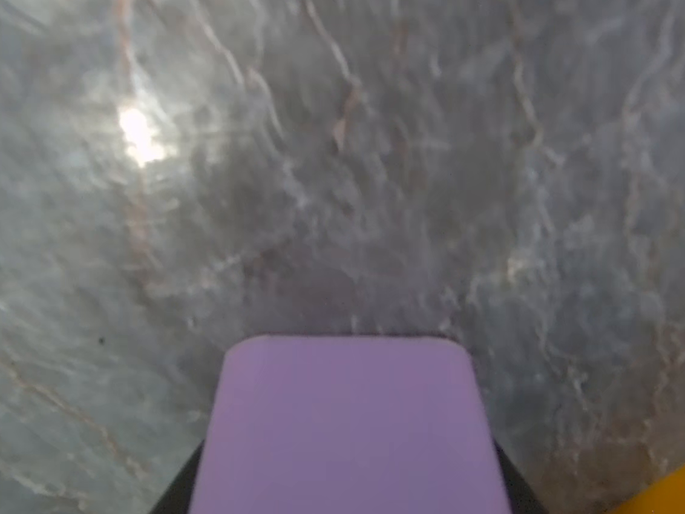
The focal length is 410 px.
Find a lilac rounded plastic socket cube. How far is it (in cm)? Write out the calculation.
Position in the image: (349, 487)
Edges: (201, 461), (497, 461)
Apparent span = 497 - 201 = 296 px
True span: about 4.8 cm
Depth = focal length * true span / apparent span = 410 * 4.8 / 296 = 6.6 cm
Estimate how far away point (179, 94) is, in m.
0.052
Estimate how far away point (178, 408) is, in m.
0.090
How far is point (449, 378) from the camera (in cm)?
7.4
